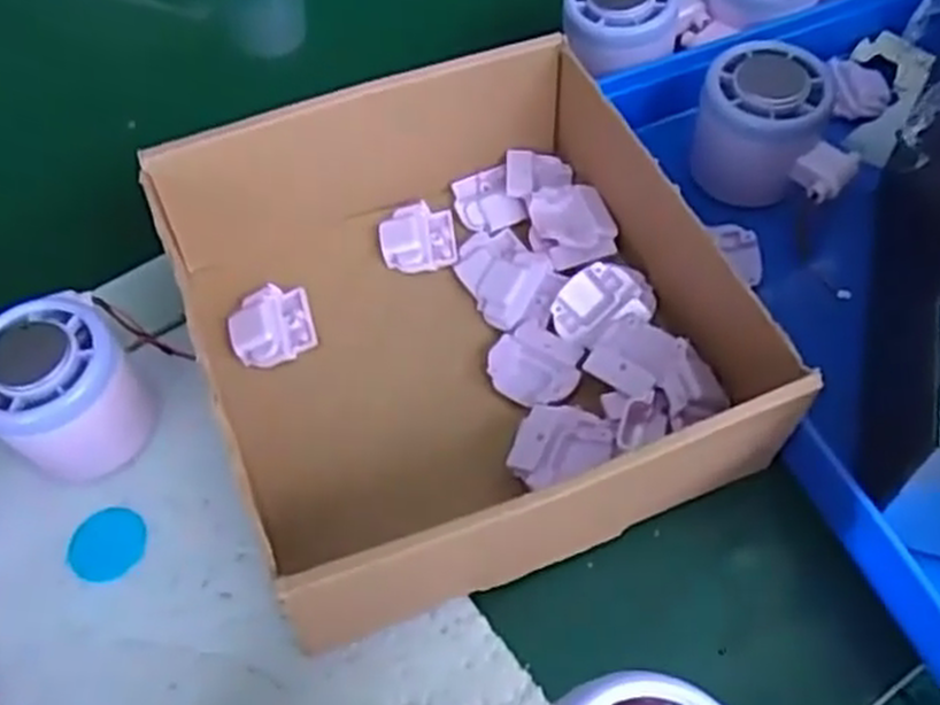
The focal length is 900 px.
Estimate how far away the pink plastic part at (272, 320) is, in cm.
39.3
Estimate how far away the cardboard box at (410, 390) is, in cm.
36.9
